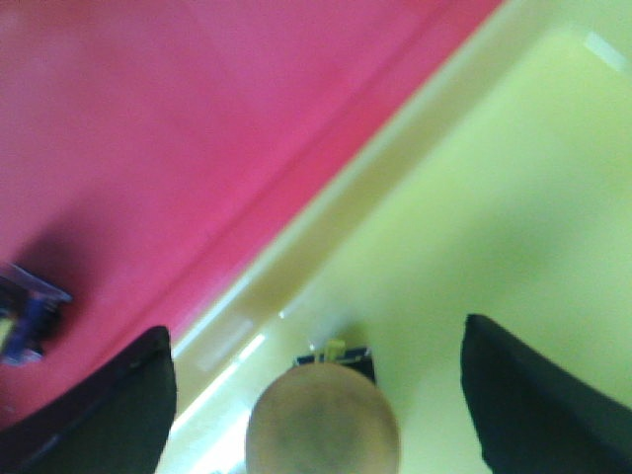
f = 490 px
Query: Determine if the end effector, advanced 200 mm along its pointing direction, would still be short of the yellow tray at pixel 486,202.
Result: nope
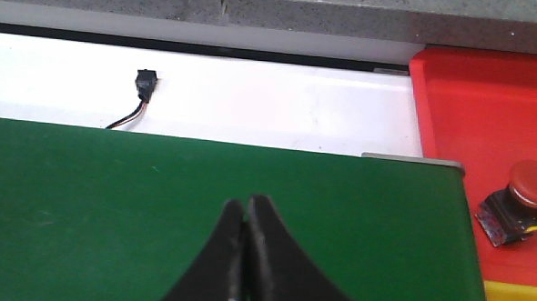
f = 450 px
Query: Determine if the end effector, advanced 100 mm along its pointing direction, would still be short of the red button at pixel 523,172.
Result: yep
